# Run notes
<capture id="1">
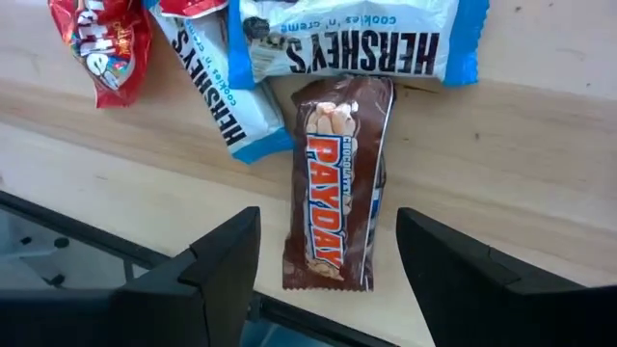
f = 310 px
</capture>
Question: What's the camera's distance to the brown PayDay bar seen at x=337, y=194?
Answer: 4.6 inches.

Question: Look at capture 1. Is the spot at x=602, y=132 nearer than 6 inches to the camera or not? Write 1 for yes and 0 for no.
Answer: 1

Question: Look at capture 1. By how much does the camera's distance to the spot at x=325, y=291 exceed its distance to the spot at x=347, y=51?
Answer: 2.5 inches.

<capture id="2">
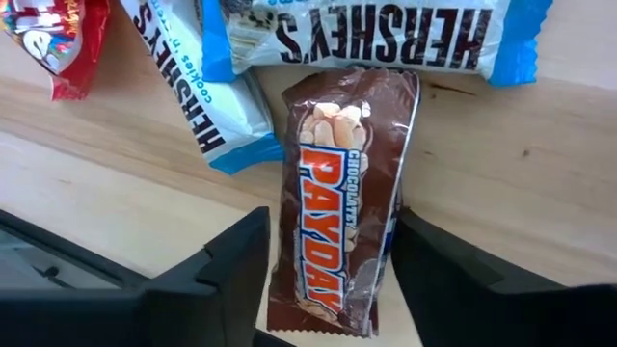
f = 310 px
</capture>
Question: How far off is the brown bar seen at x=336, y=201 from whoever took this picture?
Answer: 3.4 inches.

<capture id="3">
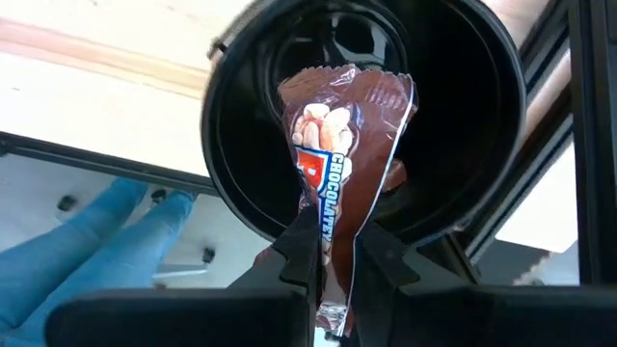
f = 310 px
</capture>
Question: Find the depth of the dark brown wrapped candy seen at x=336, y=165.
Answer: 3.4 inches.

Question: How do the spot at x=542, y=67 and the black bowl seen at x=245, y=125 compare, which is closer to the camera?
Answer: The black bowl seen at x=245, y=125.

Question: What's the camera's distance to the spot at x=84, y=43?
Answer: 8.9 inches.

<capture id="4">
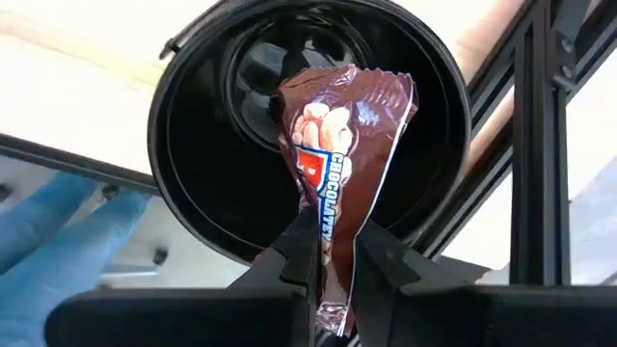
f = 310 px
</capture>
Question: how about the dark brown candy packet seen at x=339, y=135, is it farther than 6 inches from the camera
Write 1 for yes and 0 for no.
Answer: 0

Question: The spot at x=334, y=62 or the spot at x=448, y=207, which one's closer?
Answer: The spot at x=334, y=62.

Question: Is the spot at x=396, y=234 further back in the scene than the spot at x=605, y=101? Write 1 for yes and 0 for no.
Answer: 0

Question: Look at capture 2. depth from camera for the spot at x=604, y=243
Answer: 3.5 inches.

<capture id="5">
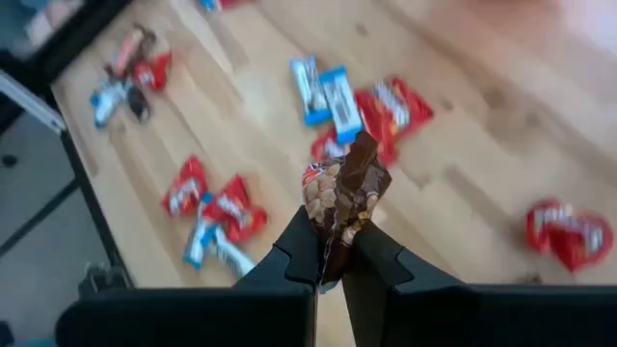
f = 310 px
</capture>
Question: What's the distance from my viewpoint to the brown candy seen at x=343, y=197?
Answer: 3.3 inches.

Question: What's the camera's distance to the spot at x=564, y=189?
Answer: 11.4 inches.

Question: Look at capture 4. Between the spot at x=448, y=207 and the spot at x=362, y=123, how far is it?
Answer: 10.3 inches.

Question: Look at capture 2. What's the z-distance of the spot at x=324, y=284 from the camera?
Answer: 3.9 inches.

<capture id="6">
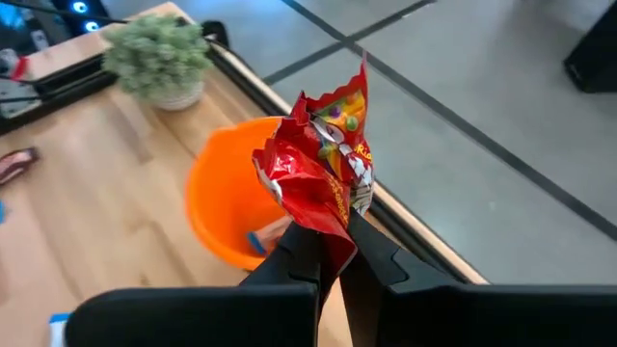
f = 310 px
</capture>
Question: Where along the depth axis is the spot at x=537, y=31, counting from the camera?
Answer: 82.3 inches.

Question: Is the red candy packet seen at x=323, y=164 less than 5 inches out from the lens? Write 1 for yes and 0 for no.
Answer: 1

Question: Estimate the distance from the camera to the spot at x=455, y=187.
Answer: 56.5 inches.

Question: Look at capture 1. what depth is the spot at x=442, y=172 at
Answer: 5.0 inches.

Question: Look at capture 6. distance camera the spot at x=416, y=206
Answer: 54.4 inches.

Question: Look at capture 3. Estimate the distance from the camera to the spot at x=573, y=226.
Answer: 12.8 inches.

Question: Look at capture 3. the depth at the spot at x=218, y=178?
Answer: 6.1 inches.

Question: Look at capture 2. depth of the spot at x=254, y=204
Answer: 5.1 inches.

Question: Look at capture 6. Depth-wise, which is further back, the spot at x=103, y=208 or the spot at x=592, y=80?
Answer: The spot at x=592, y=80.

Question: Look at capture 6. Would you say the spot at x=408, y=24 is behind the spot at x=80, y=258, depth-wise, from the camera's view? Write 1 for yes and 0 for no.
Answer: 1

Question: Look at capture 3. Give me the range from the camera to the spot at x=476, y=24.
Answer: 4.9 inches.

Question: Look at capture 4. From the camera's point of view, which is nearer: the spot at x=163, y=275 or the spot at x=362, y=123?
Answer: The spot at x=362, y=123.

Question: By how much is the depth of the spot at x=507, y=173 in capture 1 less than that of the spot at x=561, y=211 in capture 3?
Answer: 7.7 inches.

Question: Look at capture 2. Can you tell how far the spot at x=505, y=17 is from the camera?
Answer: 2.7 inches.

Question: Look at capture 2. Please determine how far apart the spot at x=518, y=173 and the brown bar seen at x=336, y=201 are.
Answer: 2.1 inches.

